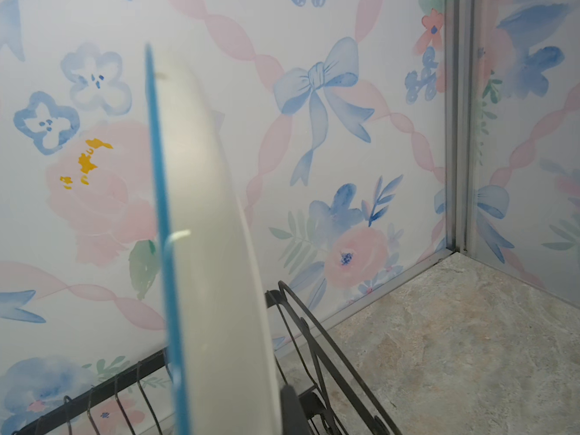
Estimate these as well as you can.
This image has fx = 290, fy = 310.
[request] The point at (329, 243) and the point at (402, 385): which is further from the camera? Answer in a sentence.
[reply] From the camera's viewpoint, the farther of the point at (329, 243) and the point at (402, 385) is the point at (329, 243).
[request] In the actual world, the point at (283, 171) is how far from the point at (329, 243)? Answer in a sentence.
[reply] The vector from the point at (283, 171) to the point at (329, 243) has a length of 16.1 cm.
[request] Quick one: depth of the point at (442, 162)? Answer in a sentence.
[reply] From the viewpoint of this photo, the point at (442, 162) is 60.6 cm away.
